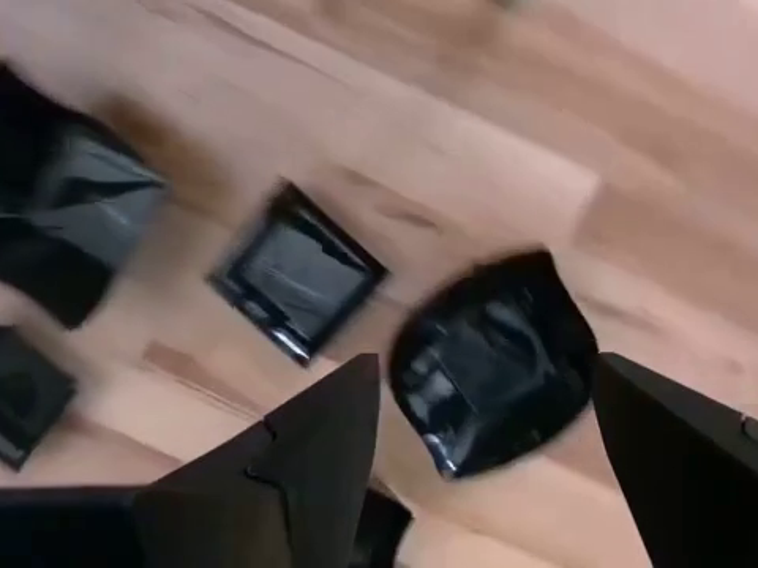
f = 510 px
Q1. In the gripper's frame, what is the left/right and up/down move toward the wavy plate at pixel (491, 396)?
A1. Go 1.0 centimeters to the right and 7.2 centimeters down.

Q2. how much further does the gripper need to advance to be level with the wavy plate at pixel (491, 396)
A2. 10.1 centimeters ahead.

